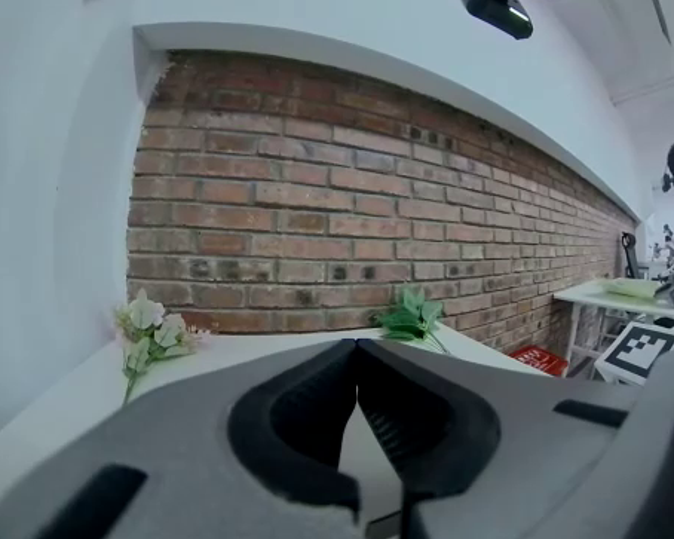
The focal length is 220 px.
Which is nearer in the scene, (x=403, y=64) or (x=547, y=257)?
(x=403, y=64)

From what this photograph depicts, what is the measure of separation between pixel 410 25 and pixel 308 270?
69.5 centimetres

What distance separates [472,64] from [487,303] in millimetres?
802

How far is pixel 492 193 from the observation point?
672 mm

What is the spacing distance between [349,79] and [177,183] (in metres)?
0.528

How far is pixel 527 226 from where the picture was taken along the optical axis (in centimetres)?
75.4

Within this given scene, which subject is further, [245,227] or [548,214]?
[548,214]

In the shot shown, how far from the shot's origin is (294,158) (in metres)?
0.487

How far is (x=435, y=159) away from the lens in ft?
1.938

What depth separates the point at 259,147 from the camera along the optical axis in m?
0.461

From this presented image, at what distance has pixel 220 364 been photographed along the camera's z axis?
38.1 cm

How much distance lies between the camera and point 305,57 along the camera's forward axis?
389 millimetres

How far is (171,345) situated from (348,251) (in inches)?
16.50

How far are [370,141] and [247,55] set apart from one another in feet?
1.359

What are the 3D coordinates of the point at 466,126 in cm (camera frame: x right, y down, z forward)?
(46.1, -49.4, 61.1)

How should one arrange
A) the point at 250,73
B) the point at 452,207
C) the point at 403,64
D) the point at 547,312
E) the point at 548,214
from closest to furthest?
the point at 403,64, the point at 250,73, the point at 452,207, the point at 548,214, the point at 547,312

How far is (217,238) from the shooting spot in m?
0.467

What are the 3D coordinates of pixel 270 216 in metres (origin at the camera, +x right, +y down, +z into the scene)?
(-0.152, -0.119, 0.491)

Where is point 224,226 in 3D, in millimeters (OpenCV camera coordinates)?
(-251, -90, 468)

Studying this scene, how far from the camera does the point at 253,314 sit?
51.0cm

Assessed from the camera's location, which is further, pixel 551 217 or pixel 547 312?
pixel 547 312

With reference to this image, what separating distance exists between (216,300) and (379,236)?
1.391 ft

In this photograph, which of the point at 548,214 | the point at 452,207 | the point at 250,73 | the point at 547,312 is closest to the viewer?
the point at 250,73
